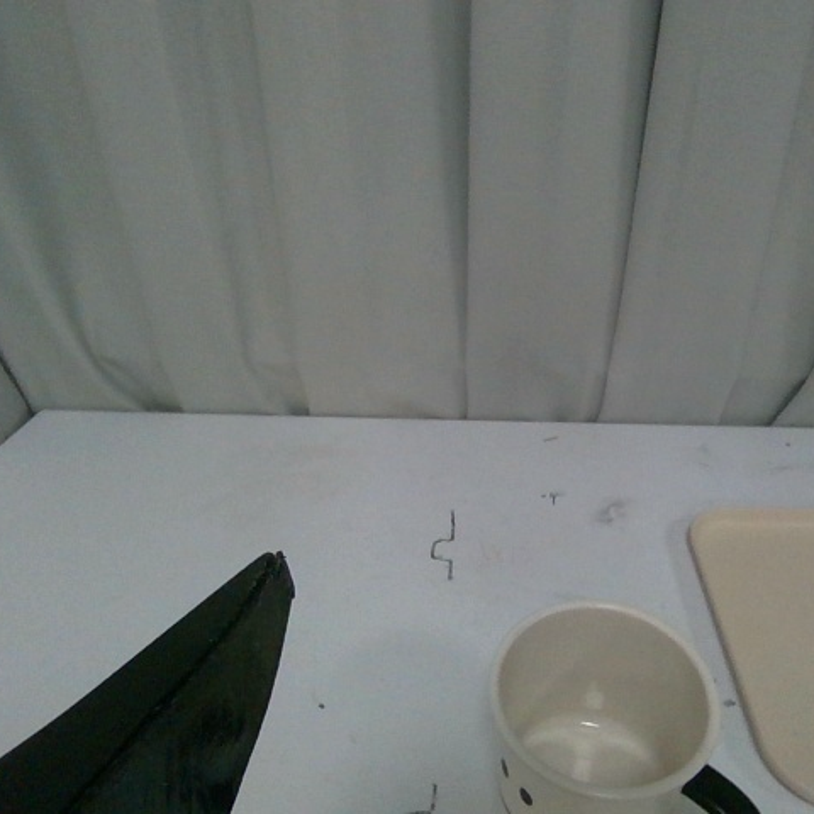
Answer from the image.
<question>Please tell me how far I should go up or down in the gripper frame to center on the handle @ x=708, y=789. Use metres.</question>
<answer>down: 0.198</answer>
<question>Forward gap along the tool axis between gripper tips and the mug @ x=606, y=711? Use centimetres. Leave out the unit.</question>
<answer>15.1</answer>
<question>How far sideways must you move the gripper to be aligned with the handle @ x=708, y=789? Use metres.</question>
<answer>right: 0.079</answer>
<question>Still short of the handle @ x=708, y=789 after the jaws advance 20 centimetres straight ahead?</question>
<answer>No.</answer>
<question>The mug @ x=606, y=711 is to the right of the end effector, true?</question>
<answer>Yes.</answer>
